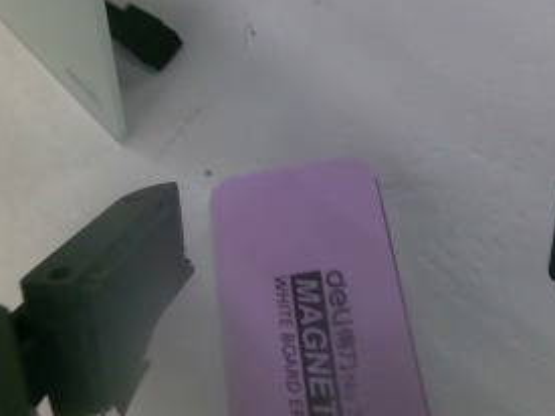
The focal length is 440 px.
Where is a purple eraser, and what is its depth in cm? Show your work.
Pixel: (315, 326)
Opposite edges: (221, 303), (398, 285)
Span in pixels = √((398 − 221)² + (303 − 285)²) = 178 px
Actual span ≈ 4.9 cm
Depth = focal length × actual span / span in pixels = 440 × 4.9 / 178 = 12.1 cm
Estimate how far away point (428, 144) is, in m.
0.165
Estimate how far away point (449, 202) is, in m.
0.157
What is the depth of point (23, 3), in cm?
15.7
